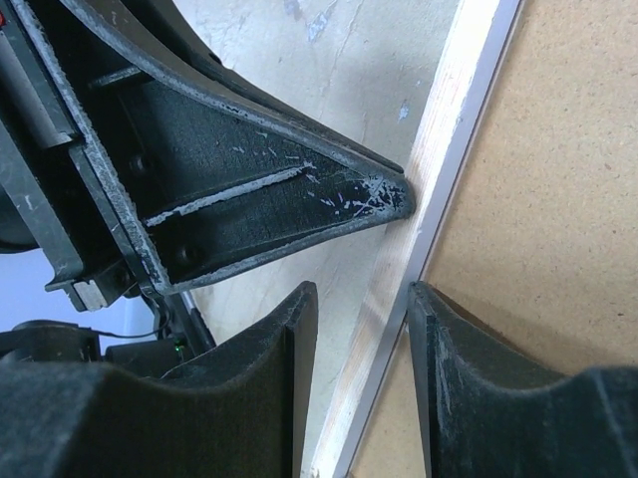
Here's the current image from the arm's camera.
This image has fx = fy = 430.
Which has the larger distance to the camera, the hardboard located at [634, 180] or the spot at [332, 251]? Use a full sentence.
Between the hardboard located at [634, 180] and the spot at [332, 251], the one lying at greater depth is the spot at [332, 251].

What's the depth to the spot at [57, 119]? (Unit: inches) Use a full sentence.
Measured from the camera, the spot at [57, 119] is 4.7 inches away.

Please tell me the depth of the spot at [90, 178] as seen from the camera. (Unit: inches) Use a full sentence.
The camera sees the spot at [90, 178] at a depth of 4.9 inches.

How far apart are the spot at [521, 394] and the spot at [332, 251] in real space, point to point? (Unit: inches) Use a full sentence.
The straight-line distance between the spot at [521, 394] and the spot at [332, 251] is 6.8 inches.

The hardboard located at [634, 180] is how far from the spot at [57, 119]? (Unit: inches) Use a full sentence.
The real-world distance between the spot at [57, 119] and the hardboard located at [634, 180] is approximately 5.6 inches.

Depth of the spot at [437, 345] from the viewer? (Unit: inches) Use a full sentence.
From where the picture was taken, the spot at [437, 345] is about 3.6 inches away.

